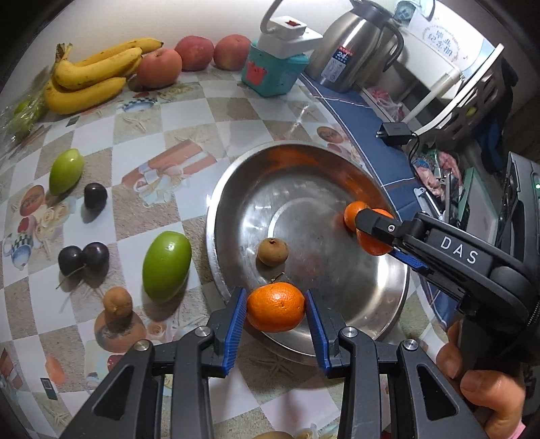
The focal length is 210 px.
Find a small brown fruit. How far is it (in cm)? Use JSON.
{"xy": [272, 251], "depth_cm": 17.6}
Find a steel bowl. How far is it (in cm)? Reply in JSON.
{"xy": [236, 189], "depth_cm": 18.6}
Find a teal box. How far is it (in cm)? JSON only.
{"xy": [273, 73], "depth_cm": 24.0}
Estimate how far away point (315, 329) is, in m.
0.084
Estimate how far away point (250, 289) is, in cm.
17.7
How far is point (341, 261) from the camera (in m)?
0.223
